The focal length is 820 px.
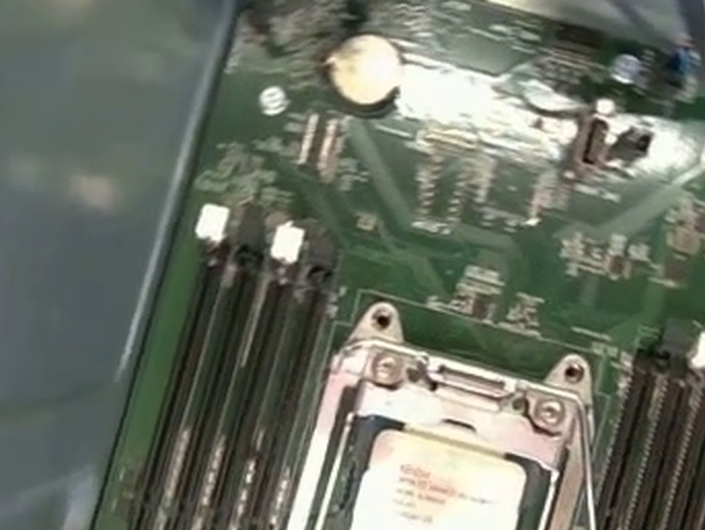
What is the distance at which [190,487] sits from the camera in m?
0.223

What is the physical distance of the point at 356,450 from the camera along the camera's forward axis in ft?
0.732

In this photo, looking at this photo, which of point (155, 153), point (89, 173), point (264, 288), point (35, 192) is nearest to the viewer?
point (35, 192)

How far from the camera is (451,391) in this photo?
223mm

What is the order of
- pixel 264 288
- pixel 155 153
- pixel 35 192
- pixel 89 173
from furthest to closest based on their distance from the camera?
pixel 264 288 > pixel 155 153 > pixel 89 173 > pixel 35 192

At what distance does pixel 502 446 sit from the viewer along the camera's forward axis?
21.9 cm

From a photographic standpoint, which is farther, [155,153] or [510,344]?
[510,344]

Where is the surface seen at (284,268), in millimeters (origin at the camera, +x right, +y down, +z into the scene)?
(-18, 1, 223)

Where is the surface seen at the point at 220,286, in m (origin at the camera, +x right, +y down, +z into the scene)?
(-0.037, 0.006, 0.231)

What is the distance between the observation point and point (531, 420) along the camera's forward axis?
22.2 centimetres

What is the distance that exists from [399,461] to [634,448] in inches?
2.59

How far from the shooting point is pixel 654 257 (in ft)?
0.758

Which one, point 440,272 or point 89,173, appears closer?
point 89,173

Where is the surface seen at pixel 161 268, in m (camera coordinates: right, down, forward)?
(-0.054, 0.001, 0.232)

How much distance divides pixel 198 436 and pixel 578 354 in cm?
10.9

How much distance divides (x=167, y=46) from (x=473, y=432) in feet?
0.416

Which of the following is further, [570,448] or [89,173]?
[570,448]

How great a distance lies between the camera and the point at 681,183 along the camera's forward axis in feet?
0.765

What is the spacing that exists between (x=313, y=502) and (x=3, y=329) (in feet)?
0.349

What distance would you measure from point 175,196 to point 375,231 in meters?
0.057

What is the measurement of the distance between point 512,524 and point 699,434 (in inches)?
2.28

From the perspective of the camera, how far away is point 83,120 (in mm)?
162

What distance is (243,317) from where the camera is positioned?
9.03 inches
